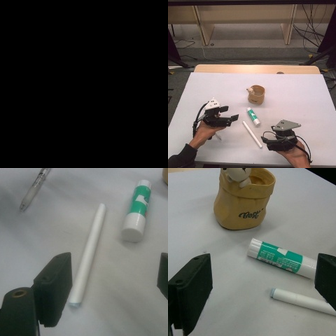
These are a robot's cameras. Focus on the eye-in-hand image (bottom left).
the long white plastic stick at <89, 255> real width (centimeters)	1.3
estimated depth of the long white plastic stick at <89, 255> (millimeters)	180
